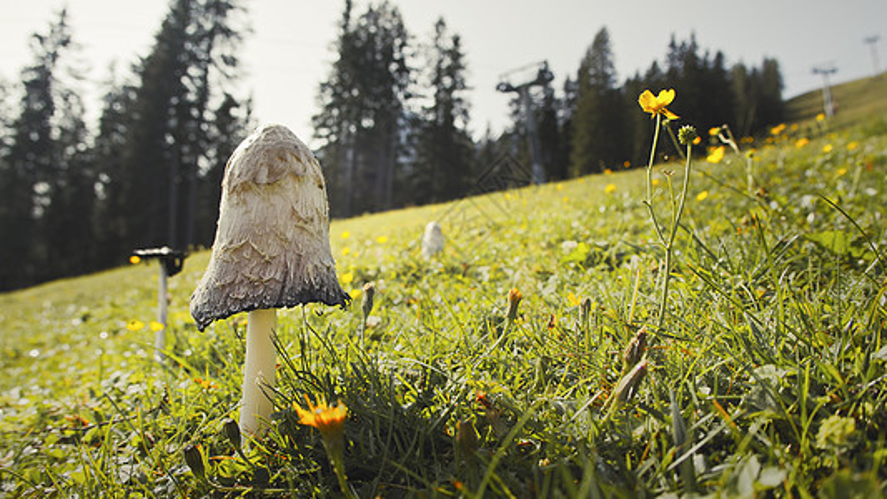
**Compute the depth of the thin green flower stem located at (673, 237) in camera coordinates.**
36.8 centimetres

